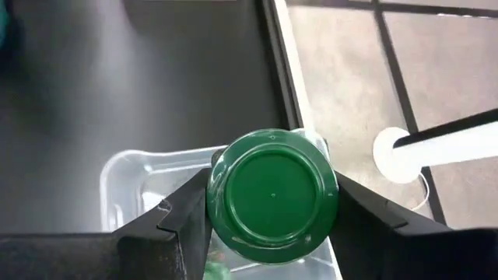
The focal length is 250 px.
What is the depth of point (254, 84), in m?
0.339
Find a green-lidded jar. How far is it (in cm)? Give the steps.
Pixel: (272, 194)
Edges: (272, 129), (272, 263)
Apparent size = 263 - 129 = 134 px
Actual size: about 4.4 cm
Depth = focal length * actual size / apparent size = 250 * 4.4 / 134 = 8.2 cm
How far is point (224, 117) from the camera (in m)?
0.318
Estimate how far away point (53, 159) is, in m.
0.265
